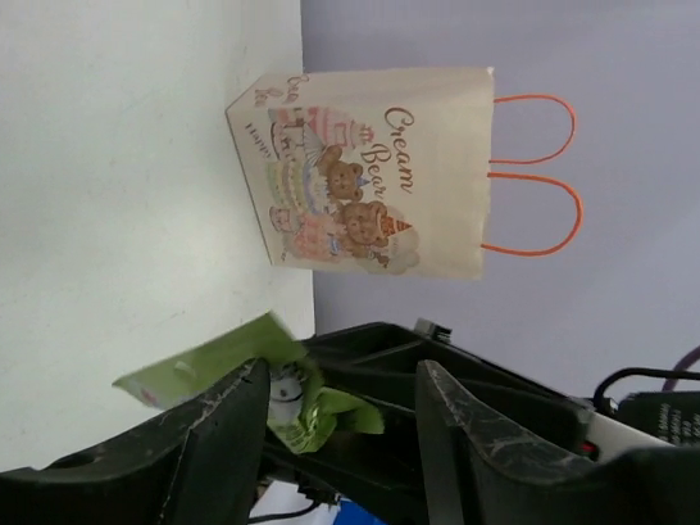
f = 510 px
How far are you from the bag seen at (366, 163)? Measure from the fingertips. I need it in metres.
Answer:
0.410 metres
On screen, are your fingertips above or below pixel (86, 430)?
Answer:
above
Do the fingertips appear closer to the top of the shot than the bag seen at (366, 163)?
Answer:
no
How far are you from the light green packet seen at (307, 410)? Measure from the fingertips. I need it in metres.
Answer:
0.034 metres
